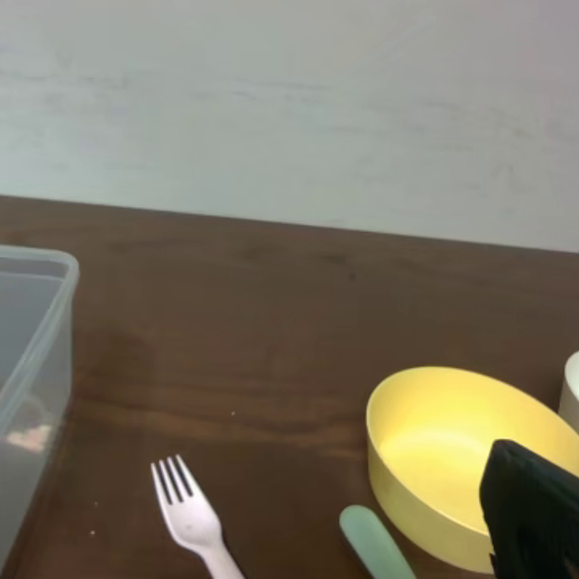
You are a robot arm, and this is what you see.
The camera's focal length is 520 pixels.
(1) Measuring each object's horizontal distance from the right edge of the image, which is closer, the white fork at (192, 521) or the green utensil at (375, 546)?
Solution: the green utensil
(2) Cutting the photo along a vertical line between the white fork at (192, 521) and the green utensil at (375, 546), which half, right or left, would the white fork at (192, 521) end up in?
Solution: left
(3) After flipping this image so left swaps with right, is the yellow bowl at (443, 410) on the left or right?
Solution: left
